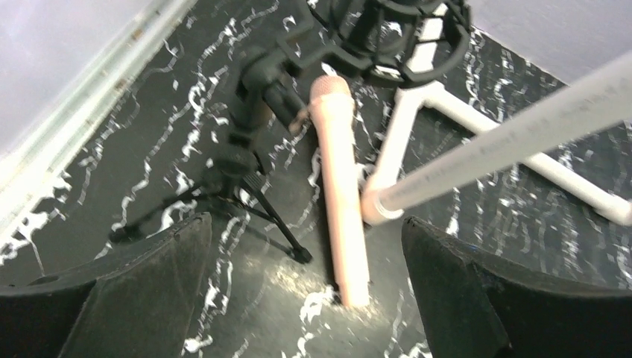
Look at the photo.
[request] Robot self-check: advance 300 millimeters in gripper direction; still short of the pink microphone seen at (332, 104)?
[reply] Nope
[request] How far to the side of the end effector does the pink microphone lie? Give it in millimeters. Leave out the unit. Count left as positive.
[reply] -25
